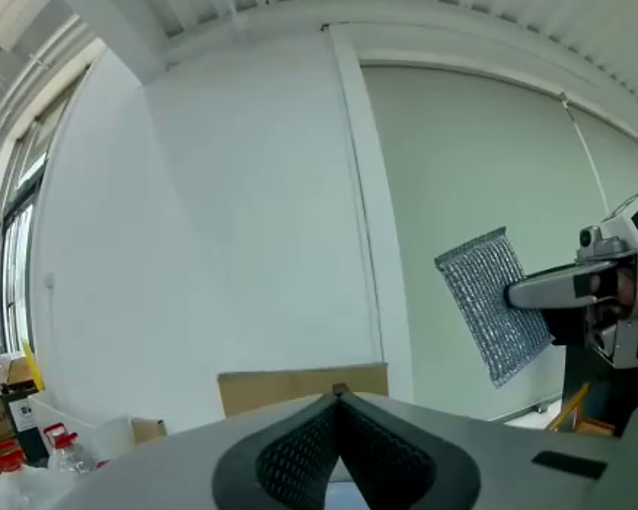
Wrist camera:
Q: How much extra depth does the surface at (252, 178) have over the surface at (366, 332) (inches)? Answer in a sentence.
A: With the surface at (366, 332) set to zero depth, the surface at (252, 178) sits at 4.8 inches.
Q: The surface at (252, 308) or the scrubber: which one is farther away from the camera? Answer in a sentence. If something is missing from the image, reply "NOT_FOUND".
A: Ranking the surface at (252, 308) and the scrubber by depth, the farther comes out as the surface at (252, 308).
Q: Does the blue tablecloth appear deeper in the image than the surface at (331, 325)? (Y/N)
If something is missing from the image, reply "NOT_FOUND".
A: NOT_FOUND
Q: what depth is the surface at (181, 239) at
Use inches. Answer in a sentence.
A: Measured from the camera, the surface at (181, 239) is 32.0 inches away.
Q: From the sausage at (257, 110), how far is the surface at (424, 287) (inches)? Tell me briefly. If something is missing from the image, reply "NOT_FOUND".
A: NOT_FOUND
